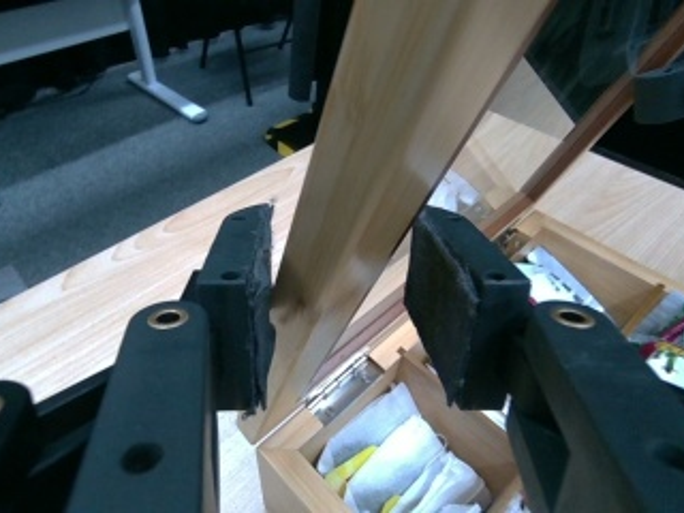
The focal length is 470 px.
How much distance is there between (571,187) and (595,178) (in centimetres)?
3.2

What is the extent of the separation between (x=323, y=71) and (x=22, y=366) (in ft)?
4.397

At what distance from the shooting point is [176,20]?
207.9 centimetres

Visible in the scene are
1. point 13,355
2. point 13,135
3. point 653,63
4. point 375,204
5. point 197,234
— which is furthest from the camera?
point 13,135

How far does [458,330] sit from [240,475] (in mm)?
208

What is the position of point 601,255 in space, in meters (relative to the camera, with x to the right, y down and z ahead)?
(0.151, -0.001, 0.281)

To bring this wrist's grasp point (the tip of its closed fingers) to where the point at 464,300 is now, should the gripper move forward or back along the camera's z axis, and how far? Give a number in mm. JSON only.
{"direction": "back", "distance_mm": 32}

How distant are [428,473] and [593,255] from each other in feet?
0.535

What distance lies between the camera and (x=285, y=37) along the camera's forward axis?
7.554ft

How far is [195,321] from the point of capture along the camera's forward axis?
0.228 ft

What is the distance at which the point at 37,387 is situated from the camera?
27.0 centimetres

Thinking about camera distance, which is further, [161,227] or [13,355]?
[161,227]

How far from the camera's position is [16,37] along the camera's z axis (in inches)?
58.42

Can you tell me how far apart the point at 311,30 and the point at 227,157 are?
0.496 metres

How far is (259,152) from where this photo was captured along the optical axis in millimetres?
1619

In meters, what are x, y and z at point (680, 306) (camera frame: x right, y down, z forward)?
(0.180, 0.027, 0.259)

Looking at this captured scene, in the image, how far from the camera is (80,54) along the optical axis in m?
1.840

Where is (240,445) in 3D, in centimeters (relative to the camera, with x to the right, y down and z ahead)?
(-5.7, 10.6, 25.7)

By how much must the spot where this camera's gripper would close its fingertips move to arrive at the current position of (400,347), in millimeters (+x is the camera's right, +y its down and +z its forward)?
(26, 41, 112)

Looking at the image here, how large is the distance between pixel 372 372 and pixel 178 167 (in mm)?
1472

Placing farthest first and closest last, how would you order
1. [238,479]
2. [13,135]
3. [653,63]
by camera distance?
1. [13,135]
2. [238,479]
3. [653,63]

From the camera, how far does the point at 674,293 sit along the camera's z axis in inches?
10.30

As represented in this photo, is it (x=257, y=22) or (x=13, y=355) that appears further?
(x=257, y=22)

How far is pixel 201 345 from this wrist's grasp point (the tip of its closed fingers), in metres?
0.053

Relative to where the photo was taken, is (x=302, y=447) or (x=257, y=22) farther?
(x=257, y=22)

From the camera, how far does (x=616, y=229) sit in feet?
1.365

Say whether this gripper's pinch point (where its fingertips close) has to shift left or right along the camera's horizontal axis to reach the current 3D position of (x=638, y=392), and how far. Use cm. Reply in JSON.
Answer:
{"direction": "right", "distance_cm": 3.4}
